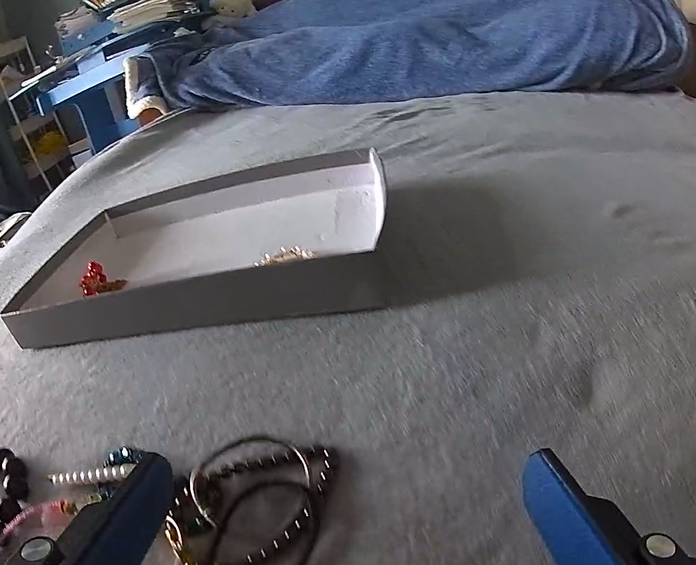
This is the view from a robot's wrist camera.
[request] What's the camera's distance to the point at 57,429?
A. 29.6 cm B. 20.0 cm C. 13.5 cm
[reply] B
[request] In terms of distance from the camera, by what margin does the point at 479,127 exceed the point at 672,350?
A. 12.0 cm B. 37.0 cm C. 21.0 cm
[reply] B
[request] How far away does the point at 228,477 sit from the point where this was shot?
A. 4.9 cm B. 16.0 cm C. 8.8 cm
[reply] B
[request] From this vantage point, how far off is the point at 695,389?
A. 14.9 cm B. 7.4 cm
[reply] A
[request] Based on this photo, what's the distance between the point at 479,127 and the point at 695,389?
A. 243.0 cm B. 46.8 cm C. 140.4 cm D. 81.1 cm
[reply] B
